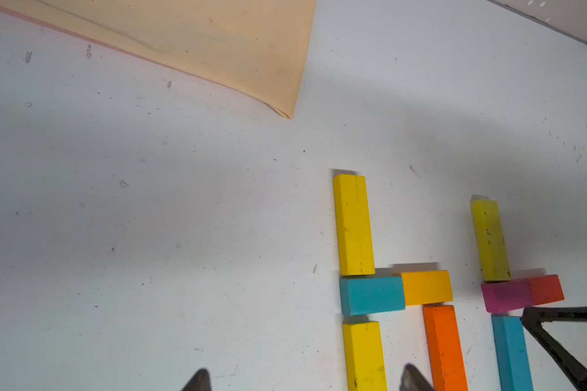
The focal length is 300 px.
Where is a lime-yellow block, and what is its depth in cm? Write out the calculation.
Location: (363, 349)
Edge pixels: (348, 390), (386, 386)
Apparent size = √((386 − 348)² + (390 − 386)²) = 38 px
Actual size ≈ 3.3 cm
Depth = focal length × actual size / apparent size = 300 × 3.3 / 38 = 26.1 cm
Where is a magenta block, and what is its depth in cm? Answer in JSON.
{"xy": [507, 296], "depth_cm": 33.6}
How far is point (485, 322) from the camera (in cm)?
33.5
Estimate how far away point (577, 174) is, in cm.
48.1
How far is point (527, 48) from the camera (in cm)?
52.7
